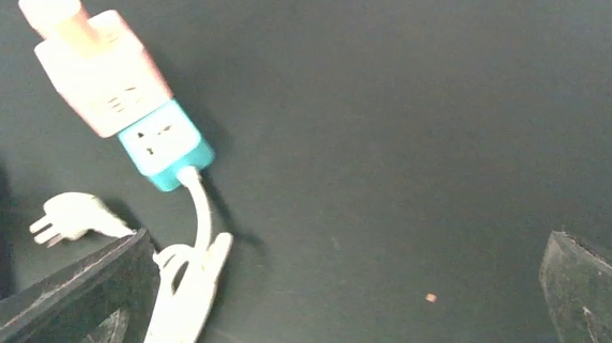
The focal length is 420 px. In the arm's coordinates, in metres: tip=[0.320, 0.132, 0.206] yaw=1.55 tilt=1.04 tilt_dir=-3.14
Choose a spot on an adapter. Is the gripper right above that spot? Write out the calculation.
Adapter: pixel (96, 72)
Where the gripper would land: (362, 339)
Offset right in the image ~ -0.175 m
Offset up in the image ~ 0.150 m
Image right, in the arm's axes = (cos(yaw), sin(yaw)) = (cos(1.55), sin(1.55)) = (0.021, 1.000)
Image up, in the arm's axes = (-sin(yaw), cos(yaw)) = (-1.000, 0.021)
Move = offset right * image right + offset up * image up = -0.175 * (0.021, 1.000) + 0.150 * (-1.000, 0.021) = (-0.154, -0.172) m
New position = tip + move = (0.320, 0.132) + (-0.154, -0.172) = (0.166, -0.040) m
Distance to move = sqrt((-0.154)**2 + (-0.172)**2) = 0.231 m
Lined up (within 0.02 m)? 0.231 >= 0.02, so no
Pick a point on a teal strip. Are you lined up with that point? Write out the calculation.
Teal strip: pixel (164, 149)
Where the gripper would land: (362, 339)
Offset right in the image ~ -0.141 m
Offset up in the image ~ 0.119 m
Image right, in the arm's axes = (cos(yaw), sin(yaw)) = (cos(1.55), sin(1.55)) = (0.021, 1.000)
Image up, in the arm's axes = (-sin(yaw), cos(yaw)) = (-1.000, 0.021)
Move = offset right * image right + offset up * image up = -0.141 * (0.021, 1.000) + 0.119 * (-1.000, 0.021) = (-0.122, -0.139) m
New position = tip + move = (0.320, 0.132) + (-0.122, -0.139) = (0.198, -0.007) m
Distance to move = sqrt((-0.122)**2 + (-0.139)**2) = 0.185 m
Lined up (within 0.02 m)? 0.185 >= 0.02, so no
